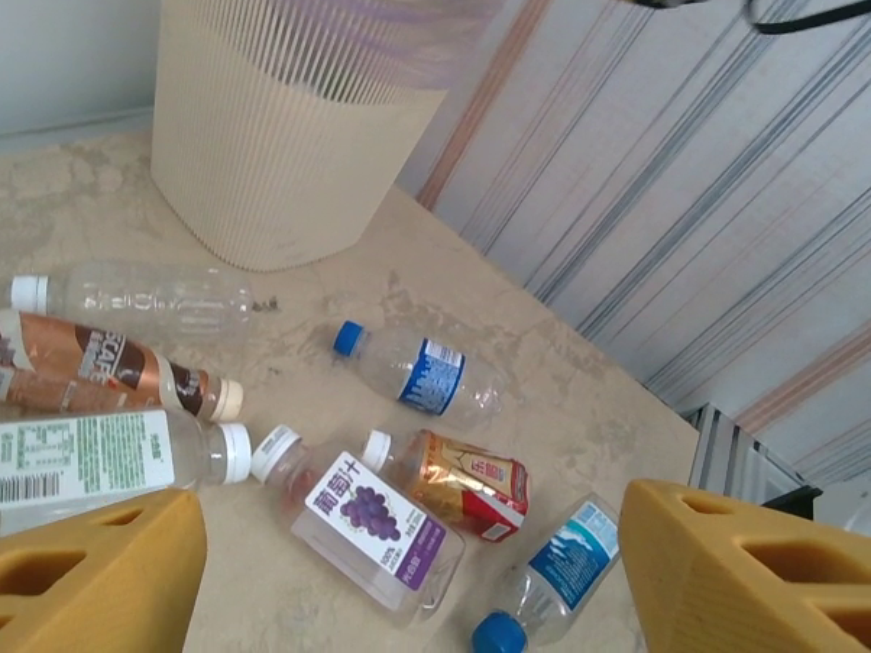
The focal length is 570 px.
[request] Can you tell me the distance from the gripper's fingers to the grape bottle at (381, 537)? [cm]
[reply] about 30.5 centimeters
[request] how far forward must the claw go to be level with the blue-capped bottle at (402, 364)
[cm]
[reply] about 34.7 centimeters
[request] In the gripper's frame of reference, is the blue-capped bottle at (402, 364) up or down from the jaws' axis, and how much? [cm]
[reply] 19.1 centimeters down
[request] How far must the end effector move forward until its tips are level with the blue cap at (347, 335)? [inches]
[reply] about 14.5 inches
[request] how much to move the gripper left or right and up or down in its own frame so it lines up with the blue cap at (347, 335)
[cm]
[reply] 5.2 centimeters left, then 17.4 centimeters down
